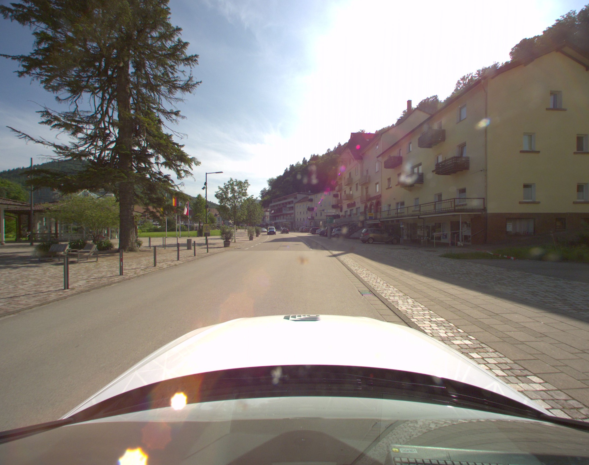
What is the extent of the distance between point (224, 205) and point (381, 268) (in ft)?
68.4

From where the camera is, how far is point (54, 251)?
405 inches

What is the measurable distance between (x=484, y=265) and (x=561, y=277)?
221 centimetres

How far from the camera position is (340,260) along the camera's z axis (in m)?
11.0

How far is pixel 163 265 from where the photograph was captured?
31.8 feet

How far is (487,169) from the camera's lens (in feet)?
53.0

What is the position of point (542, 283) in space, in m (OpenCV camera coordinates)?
(6.19, 1.31, 5.59)

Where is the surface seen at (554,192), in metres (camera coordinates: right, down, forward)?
(19.24, -2.90, 16.56)

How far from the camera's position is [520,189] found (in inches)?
644

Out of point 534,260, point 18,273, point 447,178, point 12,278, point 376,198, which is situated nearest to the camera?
point 12,278

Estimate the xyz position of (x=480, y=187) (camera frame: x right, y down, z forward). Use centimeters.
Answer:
(1384, -329, 1677)

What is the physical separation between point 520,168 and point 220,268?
2174cm

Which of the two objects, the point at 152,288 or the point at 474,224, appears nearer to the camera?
the point at 152,288

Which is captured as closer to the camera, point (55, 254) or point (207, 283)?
point (207, 283)

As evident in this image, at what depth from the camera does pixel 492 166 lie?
52.9 feet

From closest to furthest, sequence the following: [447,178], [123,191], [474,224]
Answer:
[123,191] → [474,224] → [447,178]

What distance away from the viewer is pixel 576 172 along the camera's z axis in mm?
16698

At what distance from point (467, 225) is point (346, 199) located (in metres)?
30.5

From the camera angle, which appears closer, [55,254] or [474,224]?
[55,254]

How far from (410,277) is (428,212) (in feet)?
61.9

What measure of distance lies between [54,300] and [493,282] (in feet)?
36.1

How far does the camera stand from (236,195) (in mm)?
24036

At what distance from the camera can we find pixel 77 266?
9.12 m
